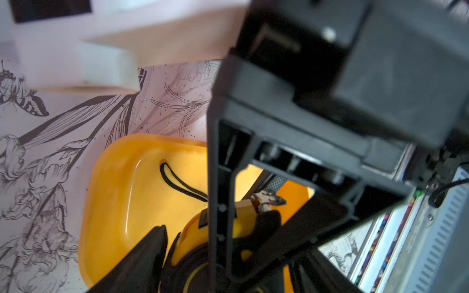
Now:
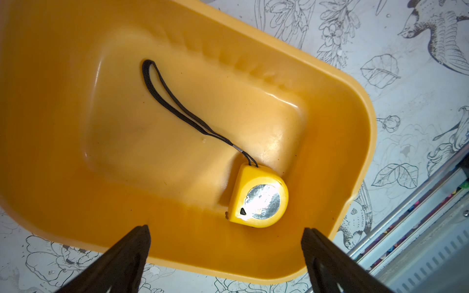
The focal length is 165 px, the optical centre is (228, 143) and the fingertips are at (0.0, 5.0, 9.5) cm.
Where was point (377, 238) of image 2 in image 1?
[367, 257]
